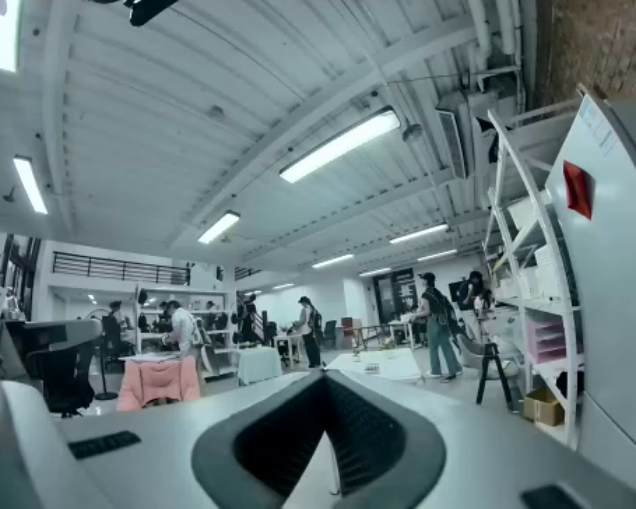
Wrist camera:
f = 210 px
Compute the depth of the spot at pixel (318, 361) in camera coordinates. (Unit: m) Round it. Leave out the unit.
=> 4.3
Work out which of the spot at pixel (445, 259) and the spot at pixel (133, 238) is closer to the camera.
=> spot at pixel (133, 238)
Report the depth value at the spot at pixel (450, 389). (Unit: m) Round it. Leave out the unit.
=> 2.2
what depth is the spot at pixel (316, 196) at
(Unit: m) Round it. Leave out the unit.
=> 3.2
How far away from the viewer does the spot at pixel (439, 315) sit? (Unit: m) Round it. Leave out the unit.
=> 2.9
